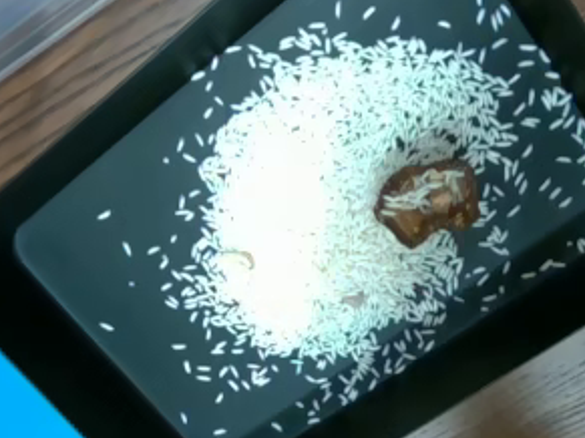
the spot at pixel [193, 328] z-depth: 319 mm
measured distance the spot at pixel [3, 262] to the spot at pixel [547, 302]: 252 mm
depth of the spot at pixel [338, 332]: 309 mm
distance between the spot at pixel [266, 258] and the spot at pixel [119, 242]: 70 mm
the spot at pixel [266, 258] depth: 304 mm
